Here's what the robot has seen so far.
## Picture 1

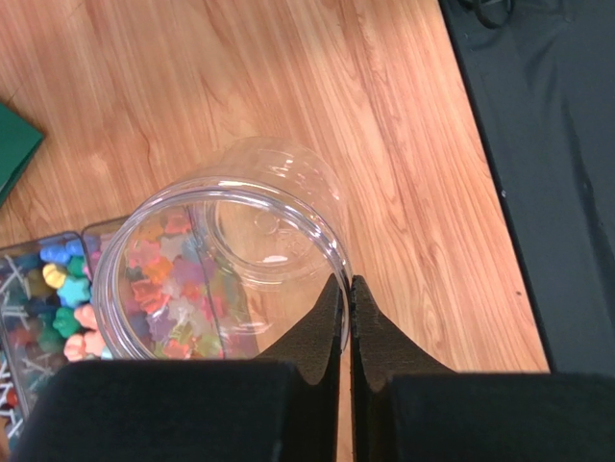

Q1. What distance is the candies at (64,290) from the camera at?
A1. About 0.346 metres

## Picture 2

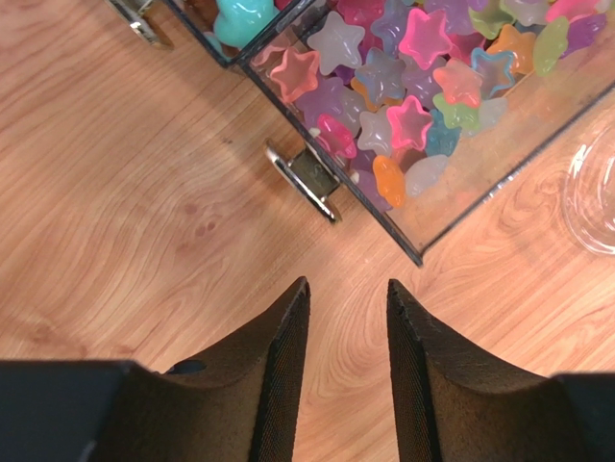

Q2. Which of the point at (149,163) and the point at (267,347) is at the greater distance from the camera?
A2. The point at (149,163)

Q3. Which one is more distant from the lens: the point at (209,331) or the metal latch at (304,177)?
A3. The point at (209,331)

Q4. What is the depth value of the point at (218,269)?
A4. About 0.198 metres

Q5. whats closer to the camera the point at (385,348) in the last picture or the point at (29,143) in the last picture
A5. The point at (29,143) in the last picture

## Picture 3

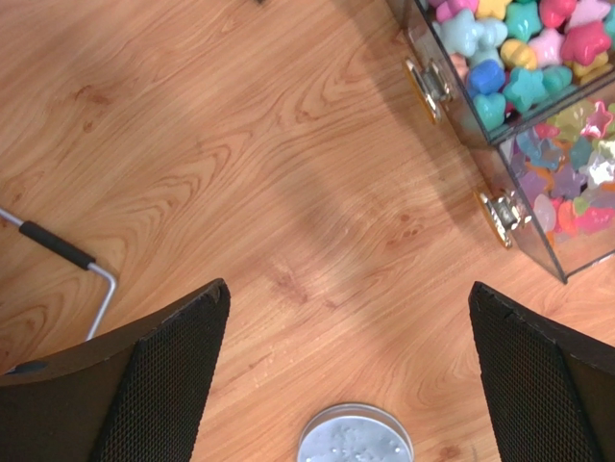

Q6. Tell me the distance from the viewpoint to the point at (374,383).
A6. About 0.294 metres

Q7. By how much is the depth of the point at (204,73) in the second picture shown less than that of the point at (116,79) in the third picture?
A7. 0.114 metres

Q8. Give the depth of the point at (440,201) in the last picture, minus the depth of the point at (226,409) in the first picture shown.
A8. 0.231 metres

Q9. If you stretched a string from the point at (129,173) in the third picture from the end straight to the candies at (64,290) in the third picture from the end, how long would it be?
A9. About 0.104 metres

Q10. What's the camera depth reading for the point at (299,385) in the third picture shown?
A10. About 0.304 metres

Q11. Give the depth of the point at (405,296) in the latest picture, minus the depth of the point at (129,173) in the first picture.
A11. -0.076 metres

